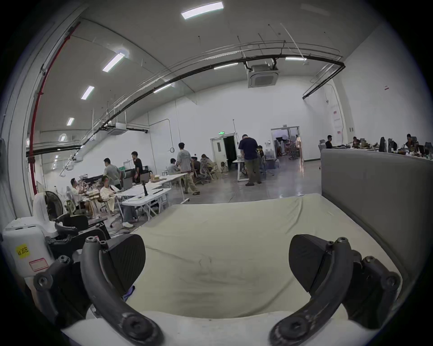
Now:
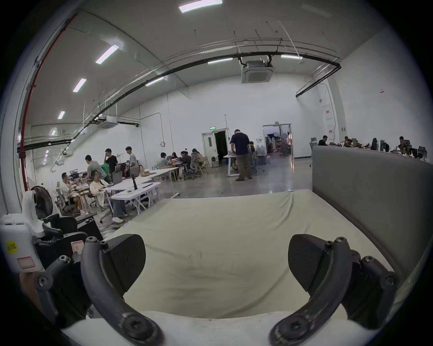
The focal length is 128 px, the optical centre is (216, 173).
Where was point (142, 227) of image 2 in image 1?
[152, 232]
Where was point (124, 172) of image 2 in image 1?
[134, 178]
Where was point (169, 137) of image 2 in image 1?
[178, 143]
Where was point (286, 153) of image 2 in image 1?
[296, 156]
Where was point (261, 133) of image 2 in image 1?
[270, 136]
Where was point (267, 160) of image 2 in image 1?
[277, 164]
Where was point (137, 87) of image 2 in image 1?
[145, 95]
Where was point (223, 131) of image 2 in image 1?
[232, 136]
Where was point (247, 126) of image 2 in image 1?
[256, 131]
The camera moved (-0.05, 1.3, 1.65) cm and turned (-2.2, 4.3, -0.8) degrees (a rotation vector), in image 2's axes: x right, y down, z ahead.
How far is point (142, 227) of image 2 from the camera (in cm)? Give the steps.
Match in image 1: (152, 232)
Lens distortion: too large to triangulate
Depth by eye ≈ 97.7 cm
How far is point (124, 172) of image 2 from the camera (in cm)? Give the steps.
Match in image 1: (134, 178)
Lens distortion: too large to triangulate
Depth by eye ≈ 265.2 cm
